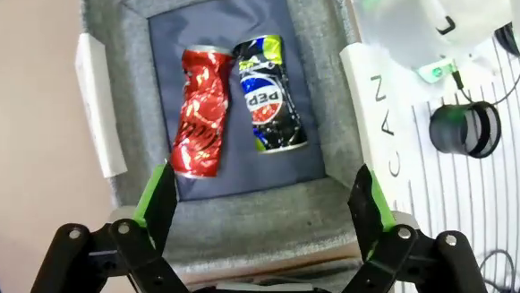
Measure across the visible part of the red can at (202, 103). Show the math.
Actual size ≈ 13.4 cm
Endpoints: (194, 177), (209, 47)
Size in pixels = sqrt((209 - 194)^2 + (177 - 47)^2) = 131 px
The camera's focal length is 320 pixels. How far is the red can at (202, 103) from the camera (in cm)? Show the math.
Depth = focal length * actual size / size in pixels = 320 * 13.4 / 131 = 32.7 cm
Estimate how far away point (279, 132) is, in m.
0.32
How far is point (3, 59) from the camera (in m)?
0.36
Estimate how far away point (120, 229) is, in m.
0.10
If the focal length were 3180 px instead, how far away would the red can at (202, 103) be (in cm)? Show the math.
Depth = focal length * actual size / size in pixels = 3180 * 13.4 / 131 = 325.3 cm
